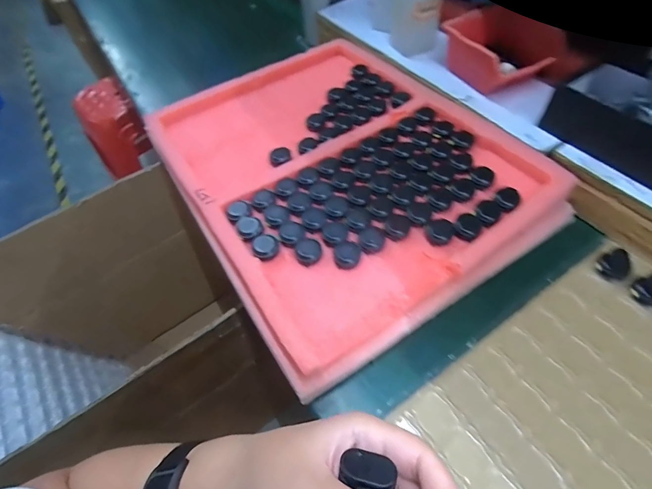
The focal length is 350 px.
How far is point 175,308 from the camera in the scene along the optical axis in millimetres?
1031

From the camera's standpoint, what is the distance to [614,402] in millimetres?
307

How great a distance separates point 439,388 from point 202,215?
30.7cm

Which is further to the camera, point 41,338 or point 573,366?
point 41,338

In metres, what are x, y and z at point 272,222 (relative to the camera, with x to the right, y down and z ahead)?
(-0.060, -0.025, 0.394)

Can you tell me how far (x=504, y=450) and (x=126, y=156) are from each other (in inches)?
55.69

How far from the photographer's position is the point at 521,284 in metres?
0.383

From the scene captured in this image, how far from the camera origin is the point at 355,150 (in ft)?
1.501

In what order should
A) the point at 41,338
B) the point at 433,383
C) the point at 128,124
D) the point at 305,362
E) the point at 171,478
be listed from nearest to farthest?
1. the point at 171,478
2. the point at 305,362
3. the point at 433,383
4. the point at 41,338
5. the point at 128,124

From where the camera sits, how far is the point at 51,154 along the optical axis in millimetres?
1670

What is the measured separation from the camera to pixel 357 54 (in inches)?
22.58

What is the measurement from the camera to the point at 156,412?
0.558m

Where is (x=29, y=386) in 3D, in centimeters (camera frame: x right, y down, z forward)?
(-59.6, 28.5, 70.6)

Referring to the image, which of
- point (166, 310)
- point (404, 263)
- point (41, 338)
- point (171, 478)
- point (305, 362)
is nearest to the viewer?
point (171, 478)

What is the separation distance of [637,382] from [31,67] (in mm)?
2742

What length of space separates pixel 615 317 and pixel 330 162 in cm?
34.8

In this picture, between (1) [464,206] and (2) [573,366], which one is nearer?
(2) [573,366]

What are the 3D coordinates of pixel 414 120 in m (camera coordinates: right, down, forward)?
(0.122, -0.171, 0.484)

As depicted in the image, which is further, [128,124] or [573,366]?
[128,124]

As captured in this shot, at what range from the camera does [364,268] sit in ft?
1.197

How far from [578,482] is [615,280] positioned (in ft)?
0.669

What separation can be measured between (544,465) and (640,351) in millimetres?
148

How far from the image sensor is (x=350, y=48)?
1.914 feet
